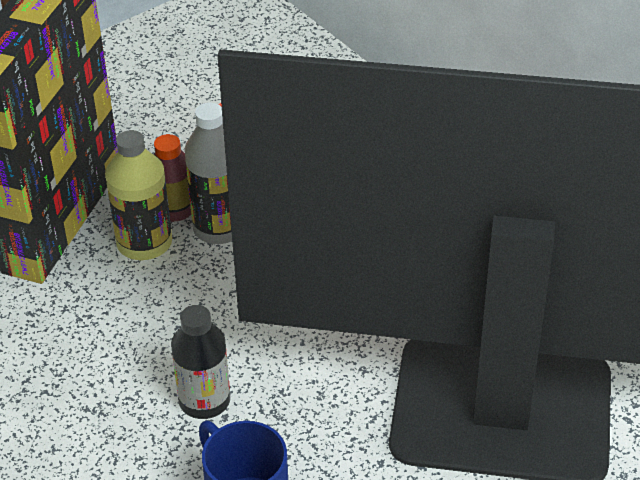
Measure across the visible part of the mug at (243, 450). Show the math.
Real size ≈ 7.8 cm
Opposite edges: (203, 450), (286, 450)
Apparent size = 286 − 203 = 83 px
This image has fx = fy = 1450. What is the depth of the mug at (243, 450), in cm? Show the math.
Distance from the camera = focal length × real size / apparent size = 1450 × 7.8 / 83 = 136.3 cm
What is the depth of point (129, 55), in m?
1.933
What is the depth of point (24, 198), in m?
1.542
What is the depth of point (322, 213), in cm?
133.2
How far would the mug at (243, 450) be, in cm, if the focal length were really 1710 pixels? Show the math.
Distance from the camera = focal length × real size / apparent size = 1710 × 7.8 / 83 = 160.7 cm
